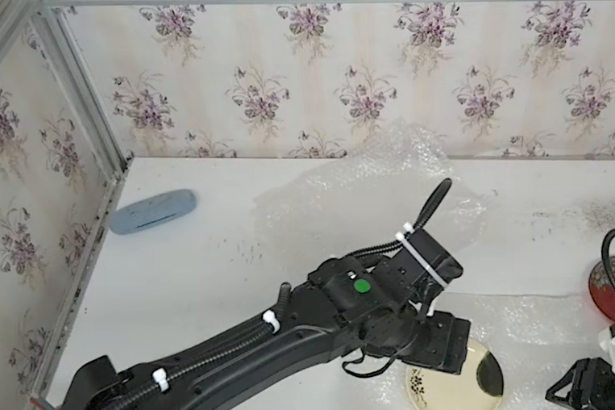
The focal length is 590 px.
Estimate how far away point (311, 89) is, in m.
1.135
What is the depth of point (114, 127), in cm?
117.4
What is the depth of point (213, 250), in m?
1.079
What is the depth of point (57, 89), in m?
1.058
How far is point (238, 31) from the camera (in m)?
1.051
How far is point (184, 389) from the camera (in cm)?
44.6
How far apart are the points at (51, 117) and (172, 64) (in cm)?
22.6
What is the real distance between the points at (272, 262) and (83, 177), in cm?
41.8
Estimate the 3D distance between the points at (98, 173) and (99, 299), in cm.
29.6
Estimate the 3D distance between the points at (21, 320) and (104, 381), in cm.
63.5
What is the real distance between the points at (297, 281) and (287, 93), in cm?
37.2
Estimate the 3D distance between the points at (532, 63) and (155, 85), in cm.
71.8
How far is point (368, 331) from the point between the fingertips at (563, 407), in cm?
40.4
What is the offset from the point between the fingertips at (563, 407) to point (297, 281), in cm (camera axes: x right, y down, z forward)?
-39.6, -14.8, 22.0
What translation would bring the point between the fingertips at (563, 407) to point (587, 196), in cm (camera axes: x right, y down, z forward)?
16.0, -30.1, 36.4
